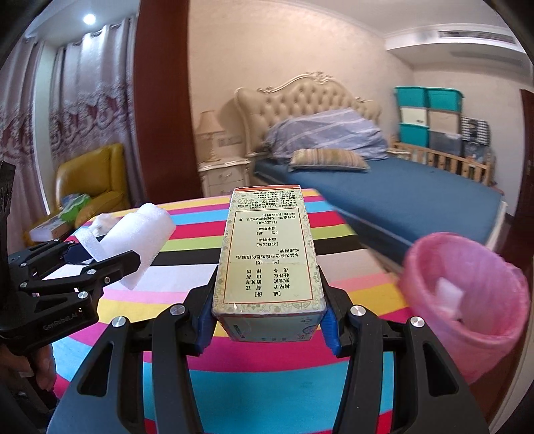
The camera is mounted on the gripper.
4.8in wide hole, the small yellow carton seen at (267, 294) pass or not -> yes
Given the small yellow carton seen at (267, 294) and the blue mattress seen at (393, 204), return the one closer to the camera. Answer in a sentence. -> Checking the small yellow carton seen at (267, 294) against the blue mattress seen at (393, 204), the one with less depth is the small yellow carton.
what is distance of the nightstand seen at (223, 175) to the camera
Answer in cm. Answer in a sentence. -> From where the picture was taken, the nightstand seen at (223, 175) is about 169.9cm away.
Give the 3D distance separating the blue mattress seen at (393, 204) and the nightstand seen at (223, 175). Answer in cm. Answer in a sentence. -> The real-world distance between the blue mattress seen at (393, 204) and the nightstand seen at (223, 175) is approximately 135.3cm.
